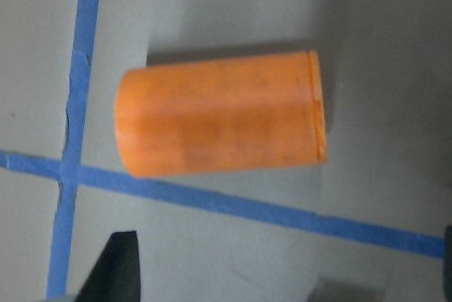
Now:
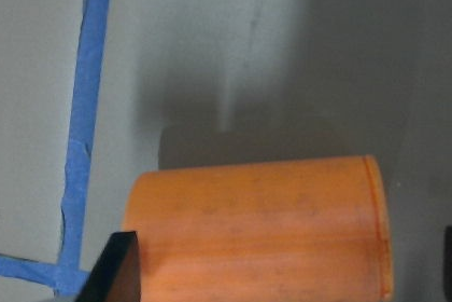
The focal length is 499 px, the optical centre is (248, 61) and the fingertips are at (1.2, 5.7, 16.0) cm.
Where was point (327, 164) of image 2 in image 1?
[278, 55]
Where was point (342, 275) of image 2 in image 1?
[285, 130]
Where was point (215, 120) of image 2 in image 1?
[192, 32]
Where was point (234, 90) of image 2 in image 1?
[206, 6]
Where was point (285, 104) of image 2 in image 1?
[248, 17]
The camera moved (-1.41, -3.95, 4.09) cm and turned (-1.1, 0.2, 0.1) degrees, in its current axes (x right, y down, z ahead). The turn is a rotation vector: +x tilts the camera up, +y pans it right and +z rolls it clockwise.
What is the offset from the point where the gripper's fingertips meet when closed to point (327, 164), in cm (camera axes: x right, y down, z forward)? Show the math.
Match in image 1: (278, 55)
Lens distortion: small
Corrected for the turn = (278, 55) rotated by (1.1, -0.2, -0.1) degrees = (276, 45)
Shift in y = 45 - 164 = -119 px
Pixels from centre = 45 - 61 = -16 px
Depth = (focal length * move down - pixels from centre * move ahead) / shift = (499 * (-3.95) - (-16) * 4.09) / (-119) = (-1971.05 - (-65.44)) / (-119) = -1905.61 / (-119) = 16.0 cm
Right of the camera = (x - centre x) * depth / focal length = (327 - 248) * 16.0 / 499 = 2.5 cm
Down from the camera = (y - centre y) * depth / focal length = (164 - 61) * 16.0 / 499 = 3.3 cm
From the fingertips = (right, down, depth) - fingertips = (2.5, 3.3, 16.0) - (1.2, 5.7, 16.0) = (1.3, -2.4, 0.0) cm
Between the fingers? no
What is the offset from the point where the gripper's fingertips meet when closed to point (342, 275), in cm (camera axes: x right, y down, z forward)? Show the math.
Match in image 1: (285, 130)
Lens distortion: small
Corrected for the turn = (285, 130) rotated by (1.1, -0.2, -0.1) degrees = (283, 120)
Shift in y = 120 - 275 = -155 px
Pixels from centre = 120 - 61 = 59 px
Depth = (focal length * move down - pixels from centre * move ahead) / shift = (499 * (-3.95) - 59 * 4.09) / (-155) = (-1971.05 - 241.31) / (-155) = -2212.36 / (-155) = 14.3 cm
Right of the camera = (x - centre x) * depth / focal length = (342 - 248) * 14.3 / 499 = 2.7 cm
Down from the camera = (y - centre y) * depth / focal length = (275 - 61) * 14.3 / 499 = 6.1 cm
From the fingertips = (right, down, depth) - fingertips = (2.7, 6.1, 14.3) - (1.2, 5.7, 16.0) = (1.5, 0.4, -1.7) cm
Between the fingers? yes
